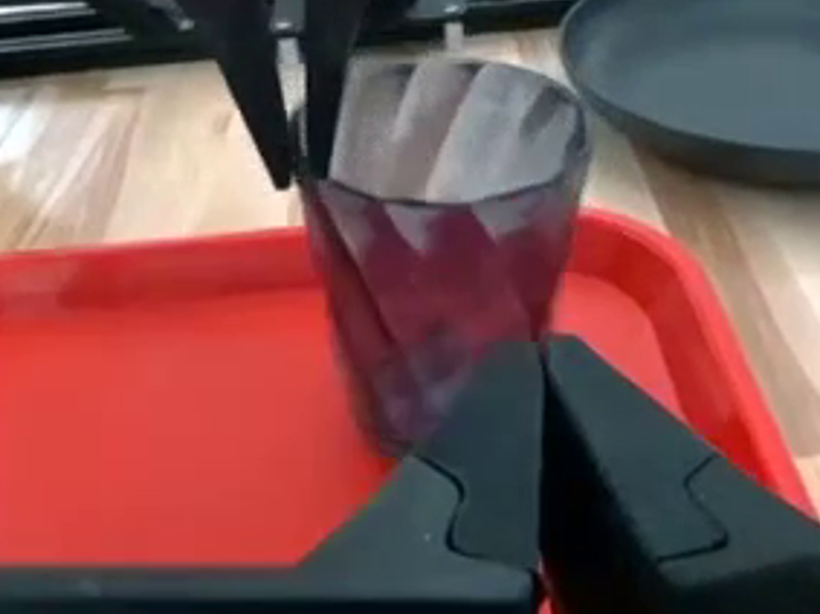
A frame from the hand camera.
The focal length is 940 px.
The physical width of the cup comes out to 7.3 cm.
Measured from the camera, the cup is 24.6 cm away.
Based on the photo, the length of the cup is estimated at 12.5 cm.
